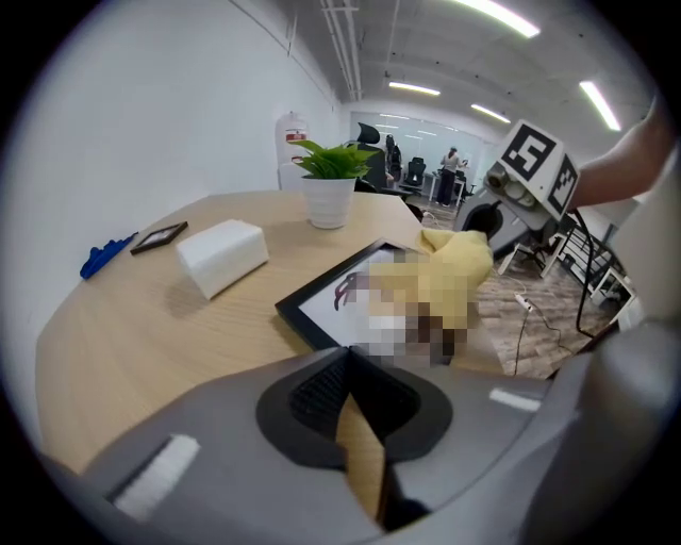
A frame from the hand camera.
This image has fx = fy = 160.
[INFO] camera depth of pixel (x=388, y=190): 42.1 inches
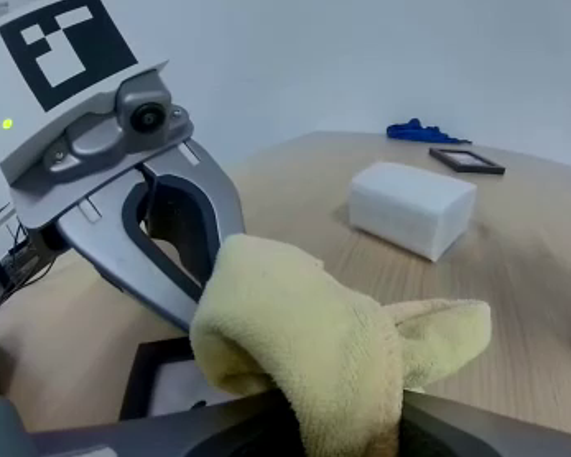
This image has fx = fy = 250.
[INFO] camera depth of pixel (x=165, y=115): 4.9 inches
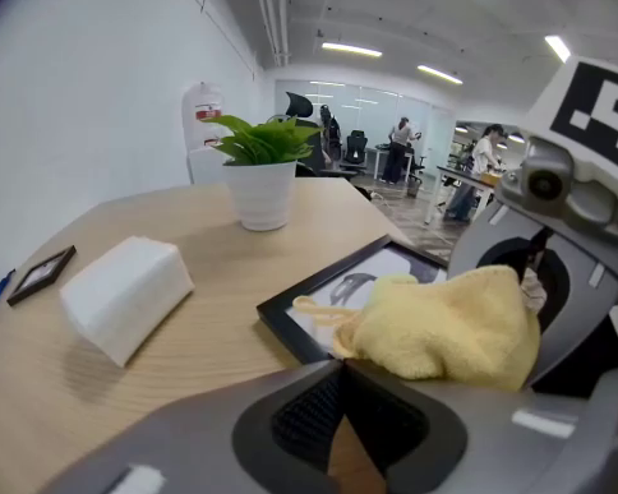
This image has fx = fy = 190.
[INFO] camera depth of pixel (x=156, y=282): 5.3 inches
